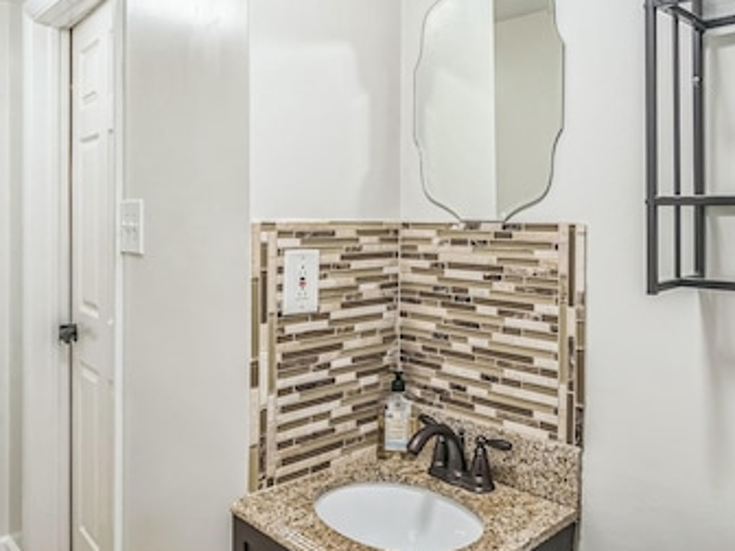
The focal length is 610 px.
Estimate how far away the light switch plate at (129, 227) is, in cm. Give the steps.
Edges: (132, 198), (131, 255)
Actual span ≈ 15.2 cm
Apparent span = √((132 - 131)² + (255 - 198)²) = 57 px
Depth = focal length · actual span / apparent span = 610 · 15.2 / 57 = 162.7 cm
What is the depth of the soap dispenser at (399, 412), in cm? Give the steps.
Edges: (395, 370), (398, 454)
Actual span ≈ 19.8 cm
Apparent span = √((398 - 395)² + (454 - 370)²) = 84 px
Depth = focal length · actual span / apparent span = 610 · 19.8 / 84 = 143.8 cm
